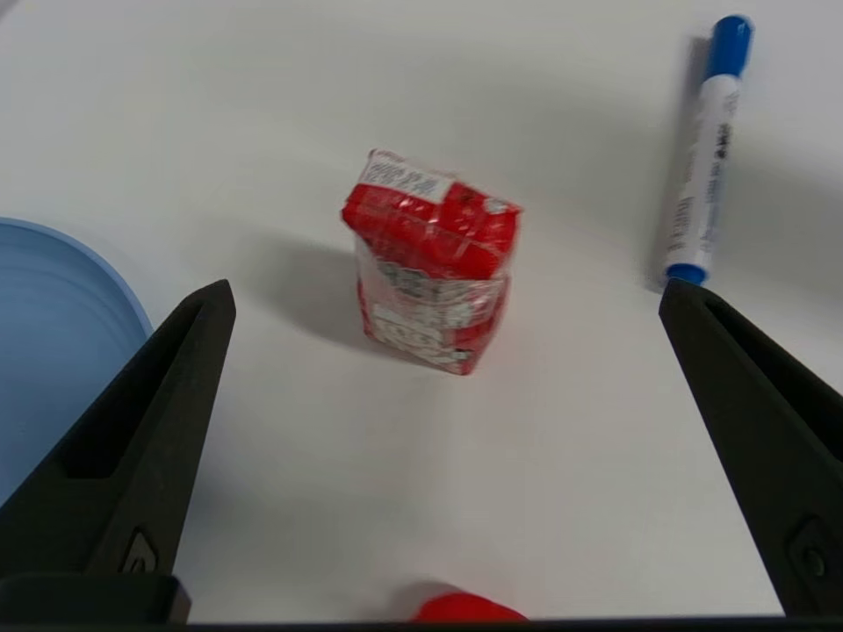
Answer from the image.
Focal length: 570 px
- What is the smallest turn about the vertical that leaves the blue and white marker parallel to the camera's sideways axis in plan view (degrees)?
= 71
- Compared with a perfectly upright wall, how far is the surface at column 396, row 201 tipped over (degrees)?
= 87
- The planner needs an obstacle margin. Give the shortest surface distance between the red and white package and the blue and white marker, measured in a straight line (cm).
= 7.3
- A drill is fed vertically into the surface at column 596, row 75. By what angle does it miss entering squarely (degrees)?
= 0
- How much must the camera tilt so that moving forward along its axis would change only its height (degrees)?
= 22
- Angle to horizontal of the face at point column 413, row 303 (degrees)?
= 86
